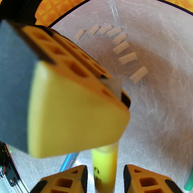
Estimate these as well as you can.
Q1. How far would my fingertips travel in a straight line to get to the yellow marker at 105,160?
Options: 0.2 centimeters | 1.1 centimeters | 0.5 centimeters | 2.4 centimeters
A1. 2.4 centimeters

